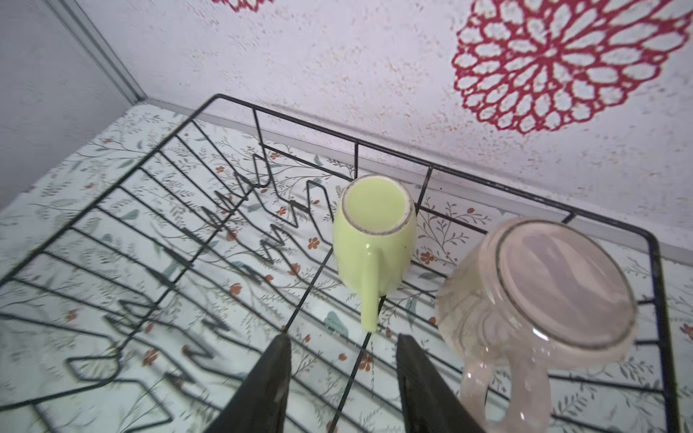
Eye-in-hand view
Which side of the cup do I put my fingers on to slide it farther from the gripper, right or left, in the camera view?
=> left
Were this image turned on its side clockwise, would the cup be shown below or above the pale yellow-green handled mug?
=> below
